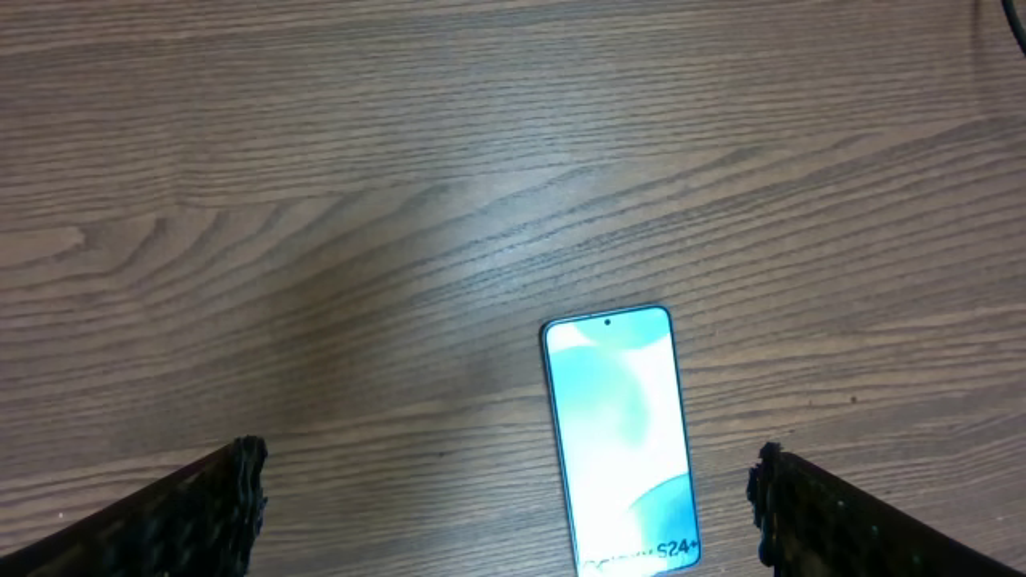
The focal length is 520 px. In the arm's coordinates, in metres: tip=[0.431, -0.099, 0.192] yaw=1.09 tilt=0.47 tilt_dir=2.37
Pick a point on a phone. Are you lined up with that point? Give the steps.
Phone: pixel (611, 351)
Where the gripper would land: (461, 346)
Offset right in the image ≈ 0.084 m
Offset up in the image ≈ -0.003 m
Image right, in the arm's axes = (cos(yaw), sin(yaw)) = (cos(1.09), sin(1.09)) = (0.462, 0.887)
Image up, in the arm's axes = (-sin(yaw), cos(yaw)) = (-0.887, 0.462)
Move = offset right × image right + offset up × image up = 0.084 × (0.462, 0.887) + (-0.003) × (-0.887, 0.462) = (0.041, 0.073) m
New position = tip + move = (0.431, -0.099) + (0.041, 0.073) = (0.472, -0.026) m
Distance to move = √(0.041² + 0.073²) = 0.084 m
Lined up (within 0.02 m)? 0.084 ≥ 0.02, so no
